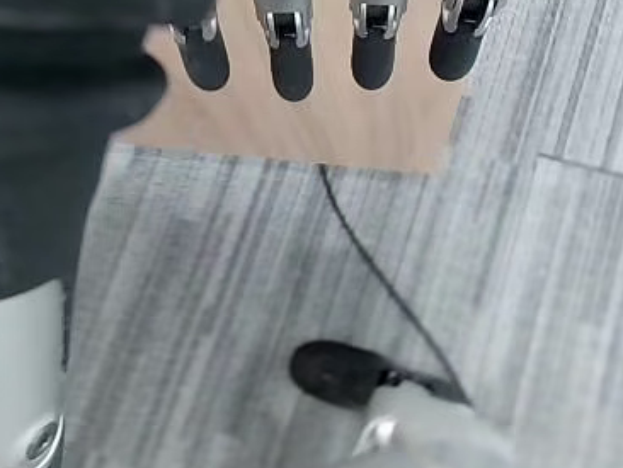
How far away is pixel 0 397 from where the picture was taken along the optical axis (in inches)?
2.86

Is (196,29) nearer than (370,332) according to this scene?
Yes

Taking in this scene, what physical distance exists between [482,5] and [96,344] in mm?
593

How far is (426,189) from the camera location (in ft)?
2.097

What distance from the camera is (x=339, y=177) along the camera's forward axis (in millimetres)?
646

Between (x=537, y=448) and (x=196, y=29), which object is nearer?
(x=196, y=29)

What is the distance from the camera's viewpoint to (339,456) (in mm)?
596

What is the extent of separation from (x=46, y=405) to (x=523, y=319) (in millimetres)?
599

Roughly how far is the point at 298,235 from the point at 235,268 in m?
0.083

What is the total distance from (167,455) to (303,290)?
234 millimetres

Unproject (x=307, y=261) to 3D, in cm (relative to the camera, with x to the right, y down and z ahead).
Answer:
(-0.7, 3.1, 63.1)

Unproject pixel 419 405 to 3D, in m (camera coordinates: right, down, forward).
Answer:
(0.079, 0.128, 0.418)

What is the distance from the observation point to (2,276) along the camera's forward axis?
6.3cm

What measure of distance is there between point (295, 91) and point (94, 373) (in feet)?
1.724

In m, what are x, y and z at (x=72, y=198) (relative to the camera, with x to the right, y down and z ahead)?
(-0.030, -0.005, 0.066)

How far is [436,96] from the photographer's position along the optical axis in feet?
1.431

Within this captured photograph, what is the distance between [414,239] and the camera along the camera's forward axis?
631 millimetres

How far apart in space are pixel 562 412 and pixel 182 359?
1.348ft

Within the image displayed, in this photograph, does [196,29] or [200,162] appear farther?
[200,162]

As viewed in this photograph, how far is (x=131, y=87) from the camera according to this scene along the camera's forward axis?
0.061 m

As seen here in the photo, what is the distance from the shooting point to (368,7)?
0.504ft
